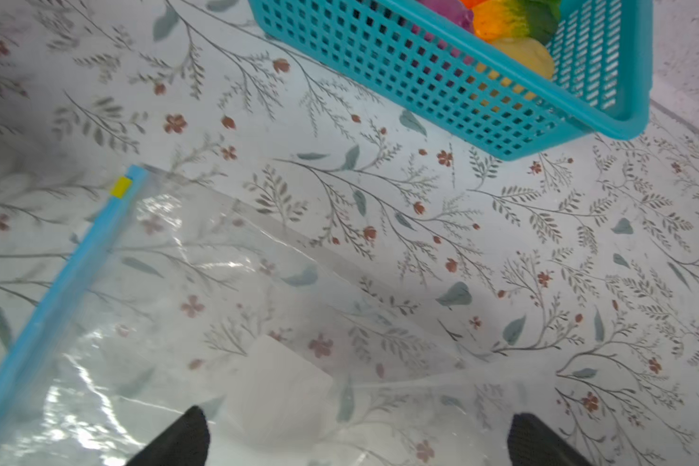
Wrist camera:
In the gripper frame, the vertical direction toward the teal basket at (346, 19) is up.
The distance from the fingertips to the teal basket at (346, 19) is 0.26 metres.
